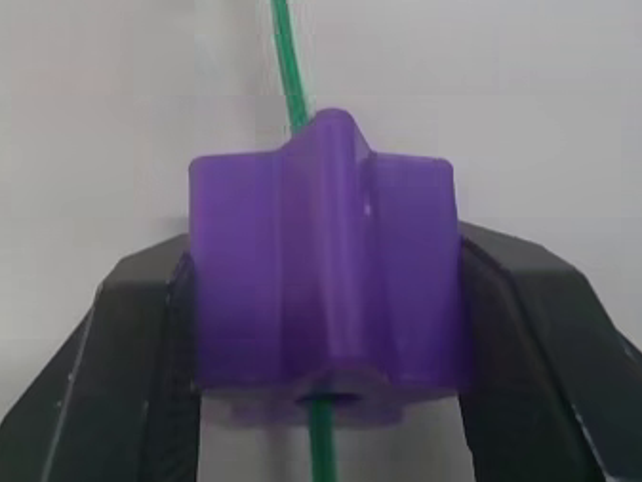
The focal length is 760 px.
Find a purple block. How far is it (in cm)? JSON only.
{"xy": [324, 239], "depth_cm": 7.9}
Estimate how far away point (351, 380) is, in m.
0.08
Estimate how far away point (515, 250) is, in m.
0.08
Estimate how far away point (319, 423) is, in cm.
9.2
